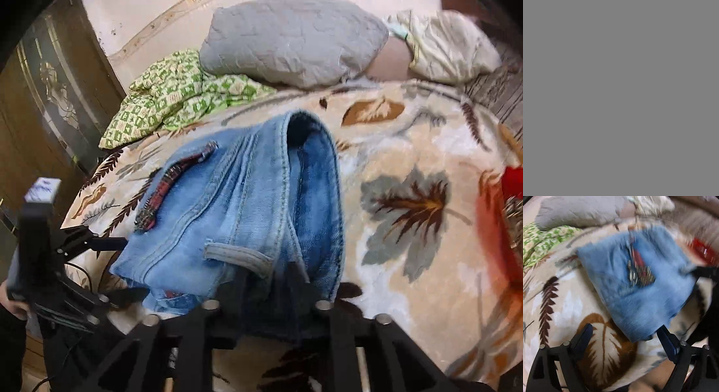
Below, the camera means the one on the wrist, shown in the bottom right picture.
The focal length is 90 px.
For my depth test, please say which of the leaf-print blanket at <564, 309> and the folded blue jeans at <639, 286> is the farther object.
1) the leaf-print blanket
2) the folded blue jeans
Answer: 1
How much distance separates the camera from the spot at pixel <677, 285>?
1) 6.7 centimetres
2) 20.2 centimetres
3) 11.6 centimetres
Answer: 3
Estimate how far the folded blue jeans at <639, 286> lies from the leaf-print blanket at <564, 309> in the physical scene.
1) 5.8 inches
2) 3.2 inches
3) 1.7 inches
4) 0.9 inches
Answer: 1
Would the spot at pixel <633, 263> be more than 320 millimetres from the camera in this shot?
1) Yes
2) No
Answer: 2
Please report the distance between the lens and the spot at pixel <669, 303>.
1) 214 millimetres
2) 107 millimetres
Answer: 2
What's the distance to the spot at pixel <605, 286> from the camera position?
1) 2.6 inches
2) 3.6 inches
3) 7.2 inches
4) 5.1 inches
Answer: 4
